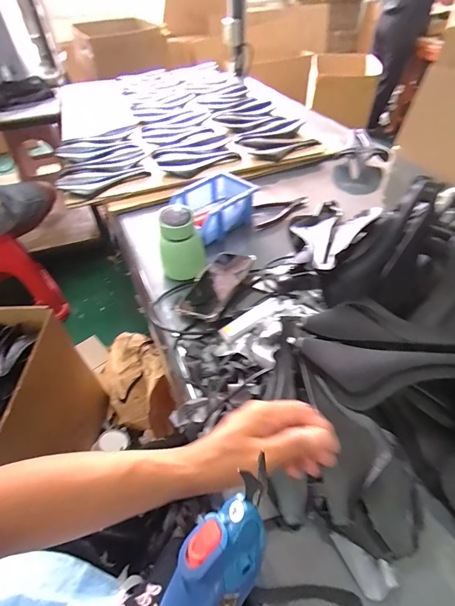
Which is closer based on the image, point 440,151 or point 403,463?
point 403,463

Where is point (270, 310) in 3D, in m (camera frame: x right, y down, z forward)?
(0.069, 0.013, 0.518)

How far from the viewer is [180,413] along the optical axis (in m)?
0.437

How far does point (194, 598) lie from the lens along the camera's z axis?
18.0 cm

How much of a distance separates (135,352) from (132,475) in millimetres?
950

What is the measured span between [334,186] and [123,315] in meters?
1.287

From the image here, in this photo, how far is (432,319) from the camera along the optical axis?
16.40 inches

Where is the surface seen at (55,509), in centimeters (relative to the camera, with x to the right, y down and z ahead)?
(-14.6, 17.5, 27.4)

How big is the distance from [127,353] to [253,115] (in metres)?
0.989

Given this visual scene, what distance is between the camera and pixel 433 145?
0.948 meters

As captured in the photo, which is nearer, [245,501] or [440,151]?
[245,501]

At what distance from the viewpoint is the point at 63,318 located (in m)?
1.717

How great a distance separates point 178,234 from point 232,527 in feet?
1.466

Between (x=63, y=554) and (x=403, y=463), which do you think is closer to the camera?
(x=403, y=463)

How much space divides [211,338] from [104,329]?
138.4cm

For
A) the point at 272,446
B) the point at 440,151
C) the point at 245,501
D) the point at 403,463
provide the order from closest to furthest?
the point at 245,501, the point at 272,446, the point at 403,463, the point at 440,151

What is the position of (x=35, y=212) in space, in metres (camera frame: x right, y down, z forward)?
(-0.962, -0.453, 1.620)

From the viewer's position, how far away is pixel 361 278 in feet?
1.527

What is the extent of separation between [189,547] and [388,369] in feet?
0.970

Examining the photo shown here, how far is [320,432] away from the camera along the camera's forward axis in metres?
0.273

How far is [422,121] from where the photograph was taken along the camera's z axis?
3.041ft

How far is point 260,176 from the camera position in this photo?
906 millimetres

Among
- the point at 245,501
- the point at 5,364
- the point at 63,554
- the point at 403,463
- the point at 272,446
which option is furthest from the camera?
the point at 5,364
